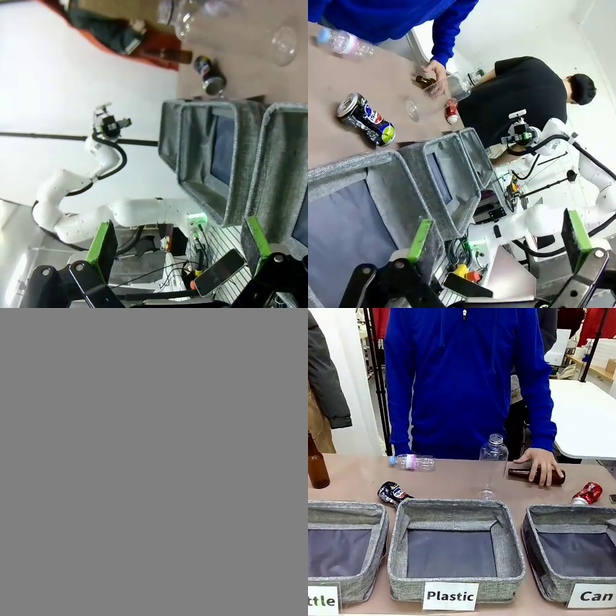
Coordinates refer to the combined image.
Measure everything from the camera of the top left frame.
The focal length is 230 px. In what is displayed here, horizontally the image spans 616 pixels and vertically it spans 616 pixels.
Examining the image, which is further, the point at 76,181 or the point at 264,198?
the point at 76,181

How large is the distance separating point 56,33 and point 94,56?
288 millimetres

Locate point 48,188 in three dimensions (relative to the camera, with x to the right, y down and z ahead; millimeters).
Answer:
(-445, 145, 917)

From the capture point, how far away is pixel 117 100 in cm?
138.5

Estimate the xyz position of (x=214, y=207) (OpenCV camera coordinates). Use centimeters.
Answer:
(12.2, 11.0, 45.9)

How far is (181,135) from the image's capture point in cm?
62.0

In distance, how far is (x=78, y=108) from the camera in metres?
1.368

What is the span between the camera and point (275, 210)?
0.306m

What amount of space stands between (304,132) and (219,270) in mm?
486

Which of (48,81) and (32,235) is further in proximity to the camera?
(32,235)

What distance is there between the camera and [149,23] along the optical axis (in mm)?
1087

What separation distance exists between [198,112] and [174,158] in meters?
0.328

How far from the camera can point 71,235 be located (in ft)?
2.875

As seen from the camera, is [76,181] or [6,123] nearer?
[76,181]

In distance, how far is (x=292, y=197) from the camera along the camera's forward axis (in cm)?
30.0

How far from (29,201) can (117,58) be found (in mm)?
1375

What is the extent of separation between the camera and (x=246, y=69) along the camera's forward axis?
0.477m
